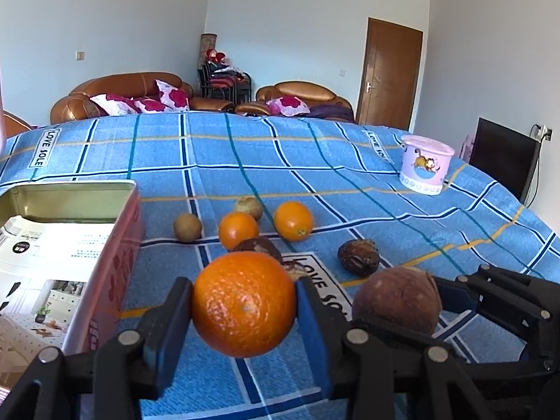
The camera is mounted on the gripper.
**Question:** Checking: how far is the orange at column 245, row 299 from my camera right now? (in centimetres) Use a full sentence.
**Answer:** The orange at column 245, row 299 lies at roughly 10.2 cm from the camera.

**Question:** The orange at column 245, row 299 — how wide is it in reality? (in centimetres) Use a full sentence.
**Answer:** The real-world width of the orange at column 245, row 299 is close to 4.1 cm.

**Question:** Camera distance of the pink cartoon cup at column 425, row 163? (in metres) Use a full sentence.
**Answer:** Seen from the camera, the pink cartoon cup at column 425, row 163 lies at a depth of 0.384 m.

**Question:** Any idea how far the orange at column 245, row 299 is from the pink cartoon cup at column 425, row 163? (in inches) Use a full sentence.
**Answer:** Between the orange at column 245, row 299 and the pink cartoon cup at column 425, row 163, the distance is 16.8 in.

